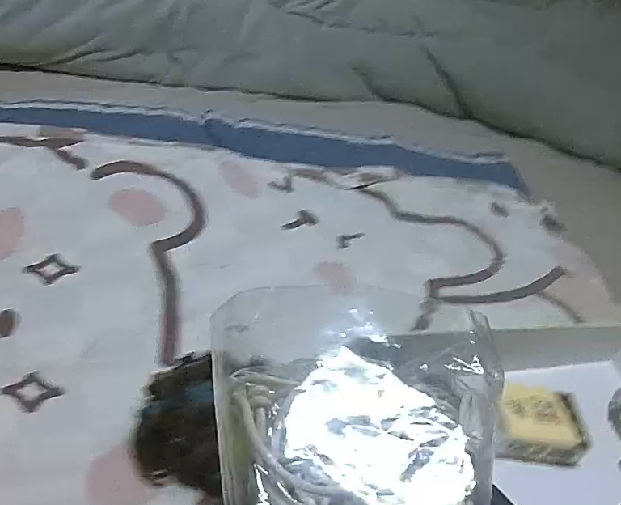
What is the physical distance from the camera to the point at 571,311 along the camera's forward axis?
551 mm

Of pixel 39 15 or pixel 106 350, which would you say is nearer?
pixel 106 350

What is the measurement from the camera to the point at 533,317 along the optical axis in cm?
52.8

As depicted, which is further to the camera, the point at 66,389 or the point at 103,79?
the point at 103,79

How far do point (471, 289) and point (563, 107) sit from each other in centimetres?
56.0

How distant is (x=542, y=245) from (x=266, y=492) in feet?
1.891

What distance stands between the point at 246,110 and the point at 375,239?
243mm

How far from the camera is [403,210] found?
0.590m

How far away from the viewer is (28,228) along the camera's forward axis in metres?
0.406

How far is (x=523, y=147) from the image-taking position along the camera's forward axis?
0.899m

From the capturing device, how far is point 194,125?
1.981ft

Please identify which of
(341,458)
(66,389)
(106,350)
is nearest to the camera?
(341,458)

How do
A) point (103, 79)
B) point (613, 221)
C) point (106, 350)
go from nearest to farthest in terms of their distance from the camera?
point (106, 350) → point (103, 79) → point (613, 221)

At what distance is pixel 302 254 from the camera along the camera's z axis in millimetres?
494

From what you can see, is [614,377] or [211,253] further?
[614,377]

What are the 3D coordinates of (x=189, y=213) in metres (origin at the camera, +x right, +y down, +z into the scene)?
(-0.097, -0.033, 0.479)

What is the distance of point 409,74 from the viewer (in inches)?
32.15

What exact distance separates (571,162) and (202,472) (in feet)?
2.796

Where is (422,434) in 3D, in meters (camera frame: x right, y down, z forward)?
(0.024, 0.040, 0.126)

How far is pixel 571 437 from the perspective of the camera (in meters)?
0.387

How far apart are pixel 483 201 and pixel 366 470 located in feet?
1.884

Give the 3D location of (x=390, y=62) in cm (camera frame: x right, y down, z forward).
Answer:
(10.4, -26.3, 79.7)

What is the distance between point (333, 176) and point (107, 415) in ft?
1.155
